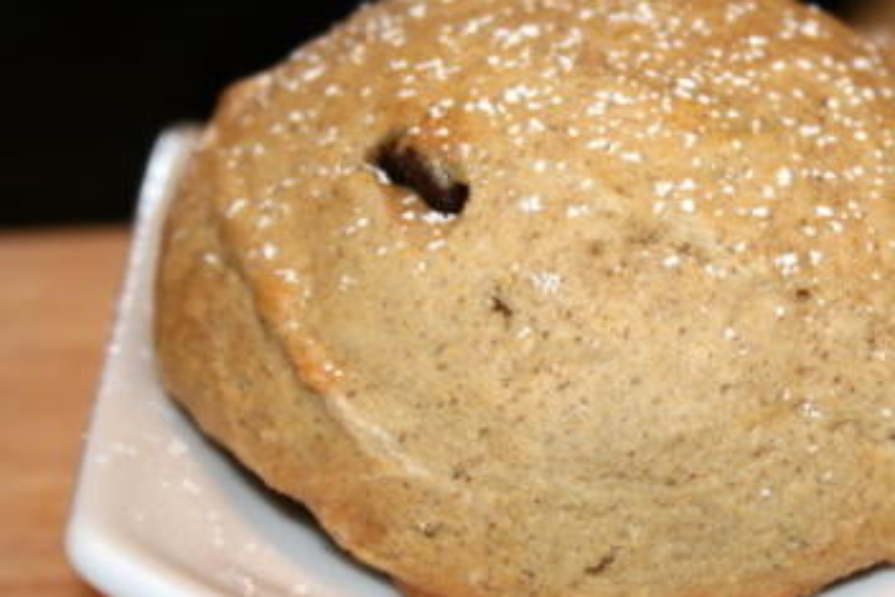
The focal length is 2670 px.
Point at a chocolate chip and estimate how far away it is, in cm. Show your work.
Pixel: (420, 174)
Edge pixels: (377, 146), (464, 204)
Size in the image = √((464 - 377)² + (204 - 146)²) = 105 px
True size ≈ 1.0 cm
Depth = focal length · true size / size in the image = 2670 · 1.0 / 105 = 25.4 cm
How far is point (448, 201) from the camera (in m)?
0.263
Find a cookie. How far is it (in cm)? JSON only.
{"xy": [606, 293], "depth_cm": 25.5}
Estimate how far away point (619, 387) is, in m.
0.251
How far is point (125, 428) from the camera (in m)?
0.278
